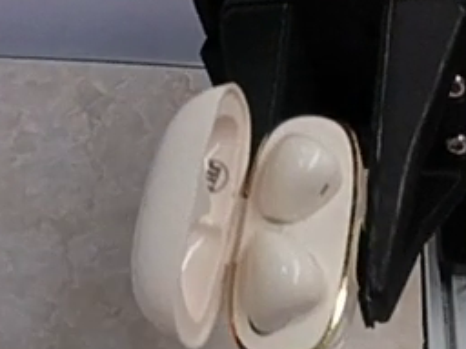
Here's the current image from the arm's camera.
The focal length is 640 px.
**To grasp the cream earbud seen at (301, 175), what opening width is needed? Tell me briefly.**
Best guess: 0.7 inches.

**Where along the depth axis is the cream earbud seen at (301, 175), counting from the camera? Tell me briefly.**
That's 4.9 inches.

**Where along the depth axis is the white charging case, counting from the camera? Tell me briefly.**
The white charging case sits about 4.7 inches away.

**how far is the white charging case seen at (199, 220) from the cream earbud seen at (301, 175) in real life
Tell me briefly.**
0.9 inches

